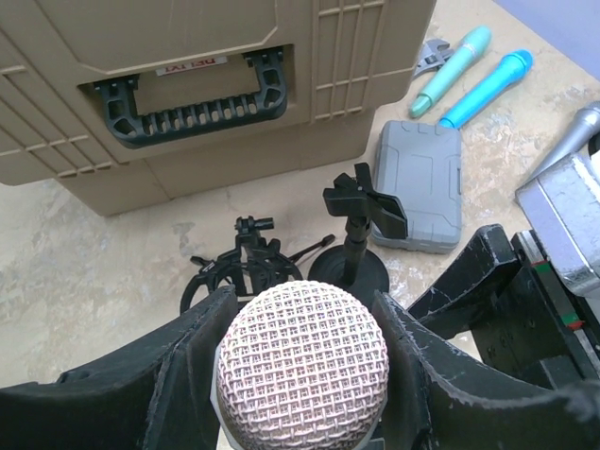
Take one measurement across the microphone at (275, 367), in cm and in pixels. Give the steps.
True size ~ 4.4 cm
Opposite edges: (214, 367), (387, 367)
Size in the image = 387 - 214 = 173 px
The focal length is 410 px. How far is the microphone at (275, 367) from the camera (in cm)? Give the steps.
Depth = focal length * true size / size in the image = 410 * 4.4 / 173 = 10.4 cm
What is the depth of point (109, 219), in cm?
58.7
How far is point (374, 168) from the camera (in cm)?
60.6
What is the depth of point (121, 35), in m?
0.273
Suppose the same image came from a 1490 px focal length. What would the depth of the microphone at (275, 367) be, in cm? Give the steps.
Depth = focal length * true size / size in the image = 1490 * 4.4 / 173 = 37.9 cm
